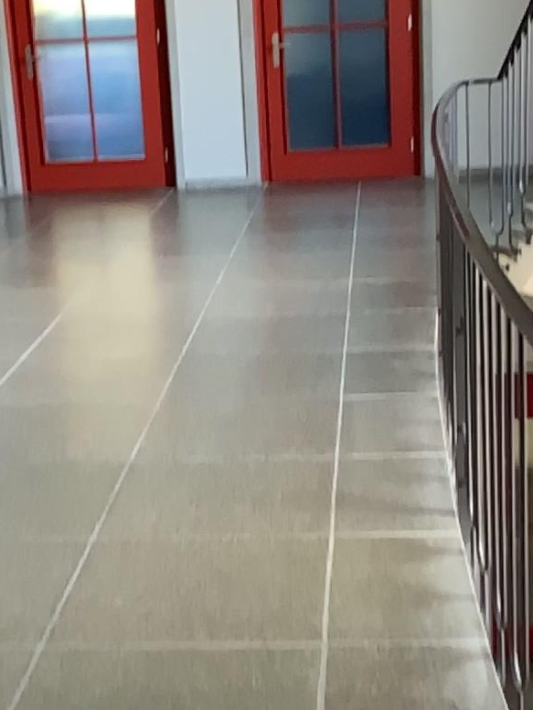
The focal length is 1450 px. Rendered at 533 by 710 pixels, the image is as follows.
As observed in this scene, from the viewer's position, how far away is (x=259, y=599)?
3.75 meters

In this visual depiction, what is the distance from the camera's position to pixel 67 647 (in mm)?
3505

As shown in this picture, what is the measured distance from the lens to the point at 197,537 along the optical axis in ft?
13.6

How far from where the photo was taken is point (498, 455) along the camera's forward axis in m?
3.30

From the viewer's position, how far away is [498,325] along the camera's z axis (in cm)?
341
